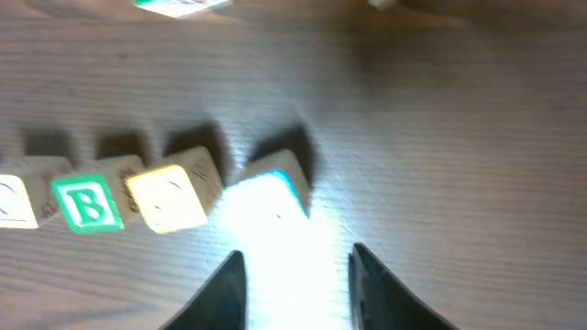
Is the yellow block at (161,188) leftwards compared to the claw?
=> yes
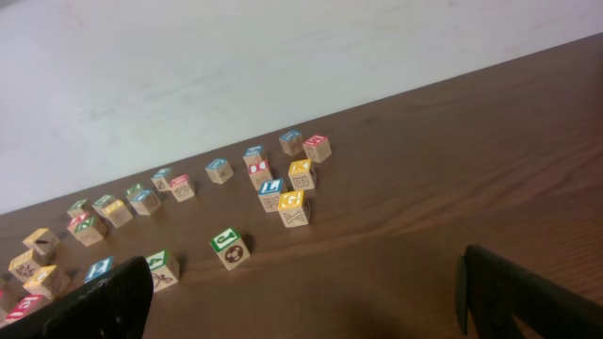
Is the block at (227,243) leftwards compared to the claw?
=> yes
